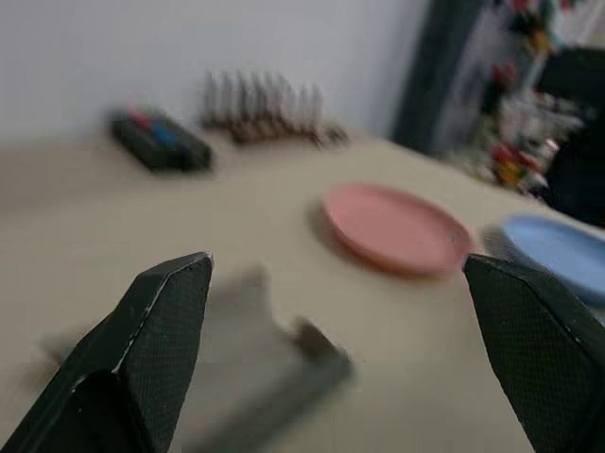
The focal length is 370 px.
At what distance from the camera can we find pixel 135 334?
6.2cm

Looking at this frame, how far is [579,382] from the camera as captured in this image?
0.200 ft

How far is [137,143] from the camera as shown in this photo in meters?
0.535

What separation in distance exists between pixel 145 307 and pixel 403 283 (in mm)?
354

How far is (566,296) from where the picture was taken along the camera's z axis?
7.1 centimetres

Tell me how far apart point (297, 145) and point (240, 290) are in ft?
1.629

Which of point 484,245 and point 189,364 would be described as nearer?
point 189,364

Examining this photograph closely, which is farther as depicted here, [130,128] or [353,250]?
[130,128]

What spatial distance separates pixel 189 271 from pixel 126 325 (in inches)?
0.97

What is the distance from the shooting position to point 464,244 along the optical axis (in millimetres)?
466

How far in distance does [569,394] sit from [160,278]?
3.07 inches

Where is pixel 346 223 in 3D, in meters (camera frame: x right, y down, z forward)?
(0.050, -0.008, 0.471)

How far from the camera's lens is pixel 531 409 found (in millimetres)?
73

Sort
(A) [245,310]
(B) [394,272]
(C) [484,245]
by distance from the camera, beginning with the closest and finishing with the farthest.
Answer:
(A) [245,310], (B) [394,272], (C) [484,245]

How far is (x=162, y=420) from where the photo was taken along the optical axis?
6.9cm

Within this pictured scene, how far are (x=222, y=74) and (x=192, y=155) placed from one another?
0.288m

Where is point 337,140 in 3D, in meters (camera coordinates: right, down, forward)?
(0.069, -0.200, 0.827)

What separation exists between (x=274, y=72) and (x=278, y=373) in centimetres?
72.5

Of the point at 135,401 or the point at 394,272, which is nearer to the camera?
the point at 135,401

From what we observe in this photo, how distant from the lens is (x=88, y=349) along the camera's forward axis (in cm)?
6.0

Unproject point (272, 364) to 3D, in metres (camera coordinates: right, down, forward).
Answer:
(-0.025, 0.098, 0.266)

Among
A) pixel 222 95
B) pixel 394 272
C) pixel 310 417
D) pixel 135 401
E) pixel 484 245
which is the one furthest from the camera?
pixel 222 95

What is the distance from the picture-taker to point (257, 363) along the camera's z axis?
0.867ft
